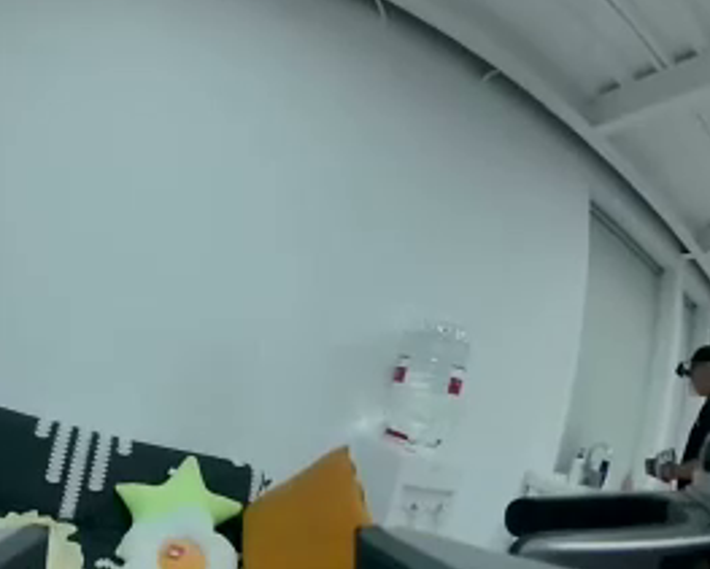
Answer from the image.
**Question:** For the point at (422,68) and the point at (314,403), whose distance to the camera is larger?
**Answer:** the point at (422,68)

**Question:** For the point at (168,128) and the point at (514,494), whose distance to the camera is larger?
**Answer:** the point at (514,494)

**Question:** For the point at (130,219) and the point at (336,440), whose distance to the camera is larger?
**Answer:** the point at (336,440)

**Question:** i need the depth for the point at (290,268)
**Answer:** about 1.47 meters

**Question:** Length of the straight line joining the point at (514,494) and the point at (290,268)?
**Answer:** about 1.66 meters

